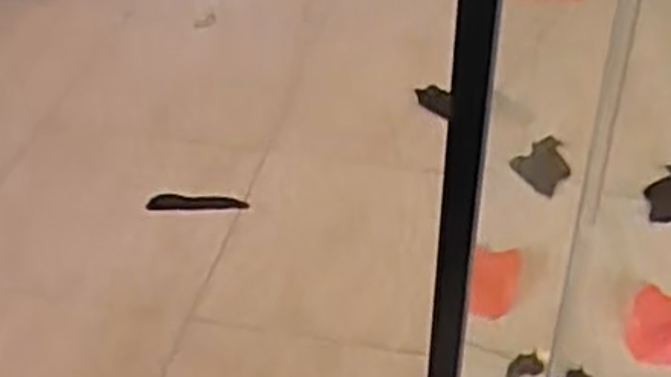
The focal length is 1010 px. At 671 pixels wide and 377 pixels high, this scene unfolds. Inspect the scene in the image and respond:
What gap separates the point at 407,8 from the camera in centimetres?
133.9

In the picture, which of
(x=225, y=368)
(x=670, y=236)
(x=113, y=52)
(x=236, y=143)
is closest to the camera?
(x=225, y=368)

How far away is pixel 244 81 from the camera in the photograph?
1.36 m

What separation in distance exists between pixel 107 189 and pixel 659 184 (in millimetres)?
665

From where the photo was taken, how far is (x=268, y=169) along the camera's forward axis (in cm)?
122.3

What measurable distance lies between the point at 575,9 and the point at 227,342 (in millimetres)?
798

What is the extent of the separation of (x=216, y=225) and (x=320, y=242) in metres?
0.13

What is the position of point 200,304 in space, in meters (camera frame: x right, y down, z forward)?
(-0.135, 0.116, 1.007)

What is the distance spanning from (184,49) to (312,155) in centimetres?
31.7

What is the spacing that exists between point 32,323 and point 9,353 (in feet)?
0.12

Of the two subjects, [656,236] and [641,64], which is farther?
[641,64]

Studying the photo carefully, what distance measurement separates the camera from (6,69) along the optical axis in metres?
1.51

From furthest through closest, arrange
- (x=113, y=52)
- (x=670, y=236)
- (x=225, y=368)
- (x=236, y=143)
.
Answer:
(x=113, y=52), (x=236, y=143), (x=670, y=236), (x=225, y=368)

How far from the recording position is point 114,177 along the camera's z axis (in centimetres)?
128.4

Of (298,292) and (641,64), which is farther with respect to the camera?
(641,64)

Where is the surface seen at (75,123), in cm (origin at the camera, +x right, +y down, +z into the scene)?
(-35.0, -8.7, 136.3)

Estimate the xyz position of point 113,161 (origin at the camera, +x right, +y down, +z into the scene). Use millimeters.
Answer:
(-287, -34, 1311)

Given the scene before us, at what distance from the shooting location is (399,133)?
123.0cm

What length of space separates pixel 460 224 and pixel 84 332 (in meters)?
0.80

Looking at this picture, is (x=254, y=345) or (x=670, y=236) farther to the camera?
(x=670, y=236)

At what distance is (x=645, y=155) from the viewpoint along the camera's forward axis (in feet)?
4.01

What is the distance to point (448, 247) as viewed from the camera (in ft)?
0.84

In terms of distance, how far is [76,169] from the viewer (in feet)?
4.32
